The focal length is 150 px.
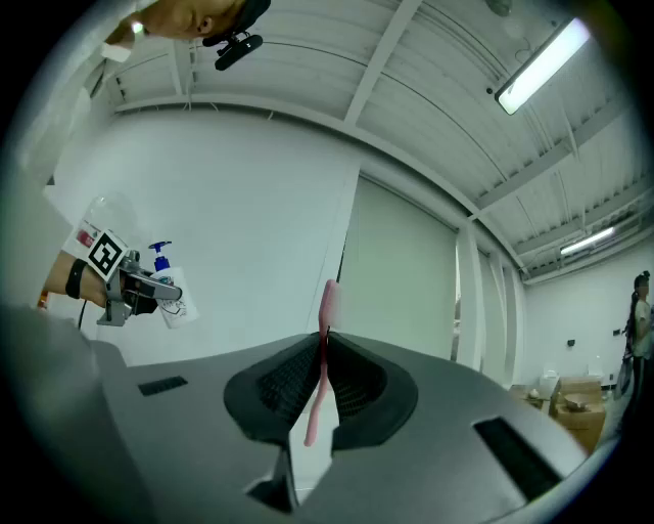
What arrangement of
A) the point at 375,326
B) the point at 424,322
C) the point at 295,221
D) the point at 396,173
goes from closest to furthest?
the point at 295,221 → the point at 375,326 → the point at 424,322 → the point at 396,173

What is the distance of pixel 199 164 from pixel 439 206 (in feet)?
7.72

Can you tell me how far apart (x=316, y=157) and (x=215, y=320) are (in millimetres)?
1301

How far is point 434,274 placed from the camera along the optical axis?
4.444 feet

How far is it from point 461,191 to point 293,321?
2.34m

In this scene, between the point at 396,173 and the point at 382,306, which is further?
the point at 396,173

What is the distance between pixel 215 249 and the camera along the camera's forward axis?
69.5 centimetres

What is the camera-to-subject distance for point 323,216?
0.95 metres

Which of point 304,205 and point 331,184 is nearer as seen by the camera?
point 304,205

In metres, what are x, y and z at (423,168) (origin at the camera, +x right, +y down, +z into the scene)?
(0.986, -0.931, 1.287)

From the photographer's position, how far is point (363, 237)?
120.9cm

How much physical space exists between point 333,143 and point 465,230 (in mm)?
1944

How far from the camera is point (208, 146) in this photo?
0.87 m

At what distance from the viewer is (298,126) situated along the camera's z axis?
1.20 metres

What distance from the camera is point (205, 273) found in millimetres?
647

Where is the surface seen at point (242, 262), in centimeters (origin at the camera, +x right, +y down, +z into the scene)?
(-42.5, 1.3, 72.6)

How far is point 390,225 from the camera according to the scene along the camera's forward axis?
1.35 metres

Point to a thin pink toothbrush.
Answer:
(328, 305)
